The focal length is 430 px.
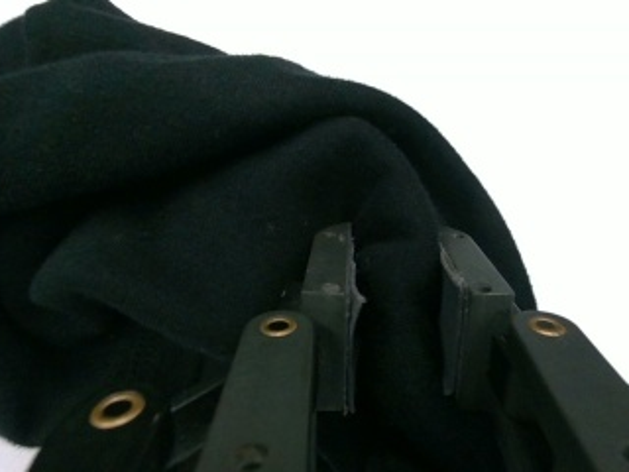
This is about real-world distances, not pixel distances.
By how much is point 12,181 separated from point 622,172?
9.78 inches

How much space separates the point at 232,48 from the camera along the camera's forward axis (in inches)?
9.43

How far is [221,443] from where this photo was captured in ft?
0.176

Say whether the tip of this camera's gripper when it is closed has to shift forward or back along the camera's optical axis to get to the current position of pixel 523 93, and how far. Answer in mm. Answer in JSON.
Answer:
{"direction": "forward", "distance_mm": 119}

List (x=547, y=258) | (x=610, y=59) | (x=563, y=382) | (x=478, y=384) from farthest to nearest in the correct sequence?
(x=610, y=59)
(x=547, y=258)
(x=478, y=384)
(x=563, y=382)

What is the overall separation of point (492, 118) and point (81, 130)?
0.634 ft

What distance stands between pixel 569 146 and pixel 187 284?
0.204 meters

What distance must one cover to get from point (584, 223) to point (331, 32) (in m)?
0.173

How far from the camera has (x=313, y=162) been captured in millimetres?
105

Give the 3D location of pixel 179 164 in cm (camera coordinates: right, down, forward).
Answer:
(-3.2, -1.7, 10.6)

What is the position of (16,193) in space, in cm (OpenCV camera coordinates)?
(-6.6, -0.9, 10.1)

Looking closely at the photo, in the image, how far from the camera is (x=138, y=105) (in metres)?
0.100

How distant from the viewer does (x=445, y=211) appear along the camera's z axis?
0.409 ft

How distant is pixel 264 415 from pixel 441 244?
65 millimetres

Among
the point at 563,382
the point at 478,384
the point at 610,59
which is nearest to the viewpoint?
the point at 563,382

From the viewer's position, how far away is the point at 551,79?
237mm

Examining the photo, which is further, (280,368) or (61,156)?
(61,156)

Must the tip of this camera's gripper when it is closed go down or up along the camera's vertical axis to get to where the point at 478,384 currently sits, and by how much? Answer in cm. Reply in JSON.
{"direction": "down", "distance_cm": 2.4}

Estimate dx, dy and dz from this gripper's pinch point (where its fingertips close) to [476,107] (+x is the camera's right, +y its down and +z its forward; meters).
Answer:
(0.068, -0.076, 0.112)

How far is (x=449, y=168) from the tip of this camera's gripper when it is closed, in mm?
33

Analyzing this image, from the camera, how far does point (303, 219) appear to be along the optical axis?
109 millimetres

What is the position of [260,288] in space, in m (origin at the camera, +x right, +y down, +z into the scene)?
(-0.012, 0.012, 0.103)

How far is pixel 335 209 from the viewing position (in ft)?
0.367

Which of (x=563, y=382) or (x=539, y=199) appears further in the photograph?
(x=539, y=199)

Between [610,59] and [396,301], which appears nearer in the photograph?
[396,301]

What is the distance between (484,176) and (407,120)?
0.104 metres

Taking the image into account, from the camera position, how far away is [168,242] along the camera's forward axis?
10.6 centimetres
